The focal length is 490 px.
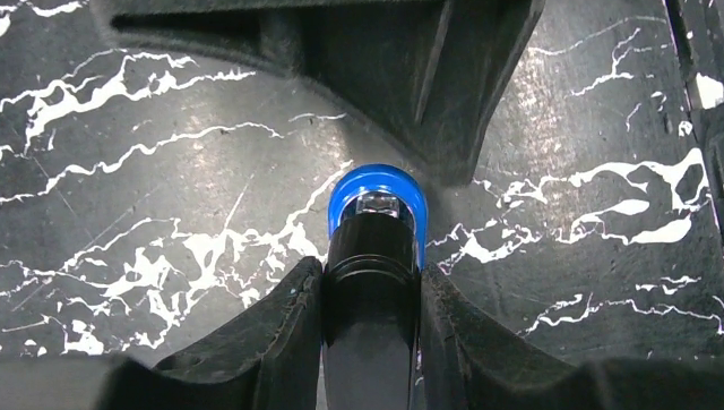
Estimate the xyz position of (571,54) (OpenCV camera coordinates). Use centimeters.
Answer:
(9.8, -7.0, 22.5)

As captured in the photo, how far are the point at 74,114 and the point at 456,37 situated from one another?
0.730 ft

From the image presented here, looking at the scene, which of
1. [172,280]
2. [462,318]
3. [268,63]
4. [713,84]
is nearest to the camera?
[462,318]

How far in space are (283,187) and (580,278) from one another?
0.148m

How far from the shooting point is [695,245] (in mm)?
214

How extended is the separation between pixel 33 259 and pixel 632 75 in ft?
1.045

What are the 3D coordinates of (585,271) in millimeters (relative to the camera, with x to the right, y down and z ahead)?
(103, 31, 221)

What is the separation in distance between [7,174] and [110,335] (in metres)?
0.106

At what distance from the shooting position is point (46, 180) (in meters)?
0.268

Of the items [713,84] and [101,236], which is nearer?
[713,84]

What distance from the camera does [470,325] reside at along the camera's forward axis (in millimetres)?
94

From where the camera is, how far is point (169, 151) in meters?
0.256

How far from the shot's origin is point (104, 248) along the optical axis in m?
0.261

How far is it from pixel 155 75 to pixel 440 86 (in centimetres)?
17.7

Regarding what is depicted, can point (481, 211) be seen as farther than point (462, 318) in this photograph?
Yes

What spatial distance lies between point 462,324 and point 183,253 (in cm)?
19.4

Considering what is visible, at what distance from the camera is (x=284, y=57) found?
0.117 meters

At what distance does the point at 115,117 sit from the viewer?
0.858 feet

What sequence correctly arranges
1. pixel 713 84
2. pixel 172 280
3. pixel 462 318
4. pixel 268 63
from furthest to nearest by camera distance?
pixel 172 280 → pixel 713 84 → pixel 268 63 → pixel 462 318

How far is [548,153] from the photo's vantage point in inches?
8.86

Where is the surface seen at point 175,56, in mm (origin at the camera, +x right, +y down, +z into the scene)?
(-96, -77, 257)

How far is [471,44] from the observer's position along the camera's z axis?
0.448ft
